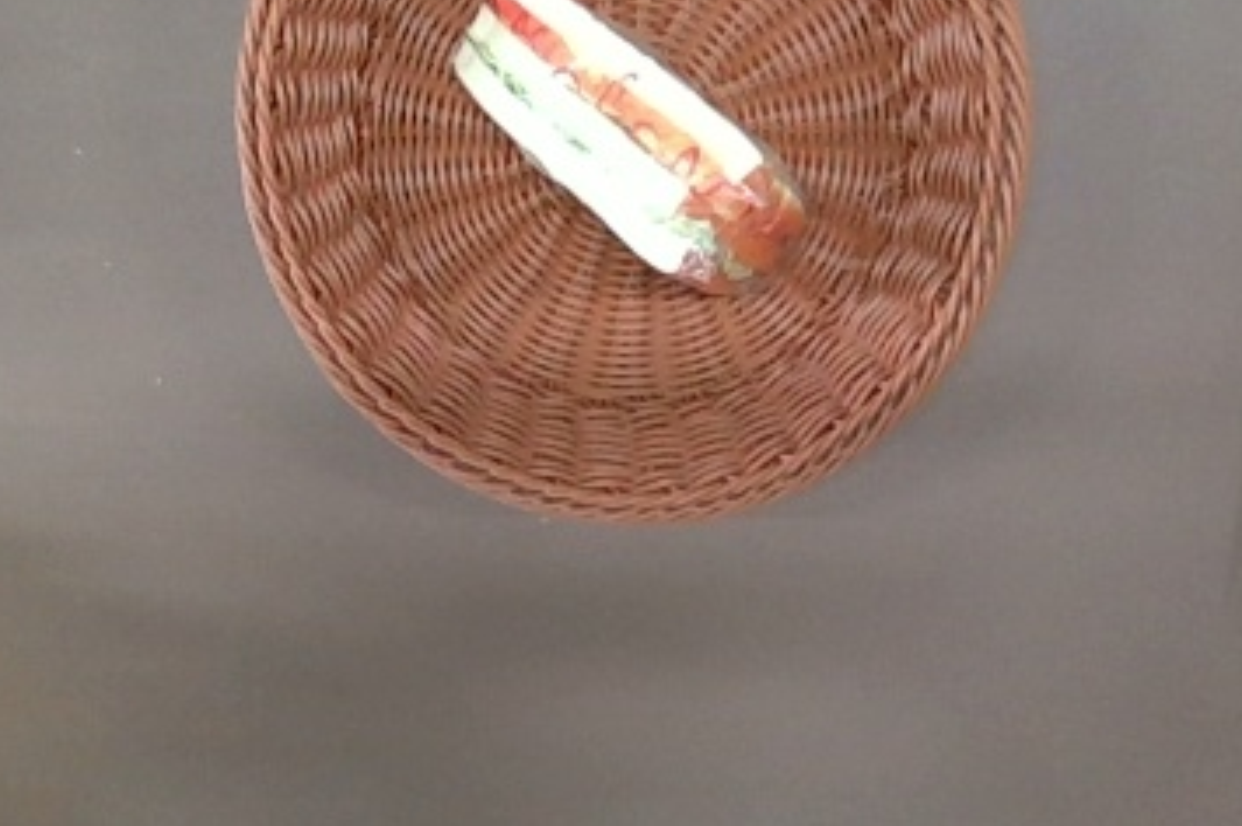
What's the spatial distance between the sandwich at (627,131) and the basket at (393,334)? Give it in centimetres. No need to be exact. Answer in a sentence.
The real-world distance between the sandwich at (627,131) and the basket at (393,334) is approximately 15 centimetres.
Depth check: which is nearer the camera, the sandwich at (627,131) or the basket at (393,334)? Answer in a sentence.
Of the sandwich at (627,131) and the basket at (393,334), the camera is closer to the sandwich.
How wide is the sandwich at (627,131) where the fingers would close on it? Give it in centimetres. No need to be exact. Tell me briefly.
The estimated width of the sandwich at (627,131) is 5 centimetres.
